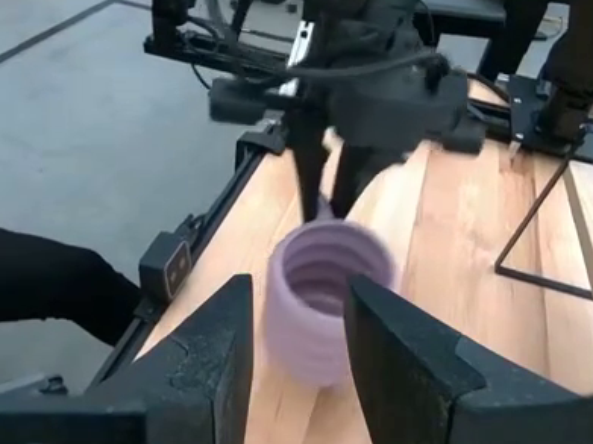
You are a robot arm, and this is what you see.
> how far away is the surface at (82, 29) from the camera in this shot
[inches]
Approximately 110.2 in
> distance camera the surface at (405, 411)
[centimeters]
Approximately 7.6 cm
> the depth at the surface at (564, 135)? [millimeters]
Approximately 699 mm
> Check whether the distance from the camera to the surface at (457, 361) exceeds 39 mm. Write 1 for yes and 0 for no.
1
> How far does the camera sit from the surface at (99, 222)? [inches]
Approximately 66.8 in
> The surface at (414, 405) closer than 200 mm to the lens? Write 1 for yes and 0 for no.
1
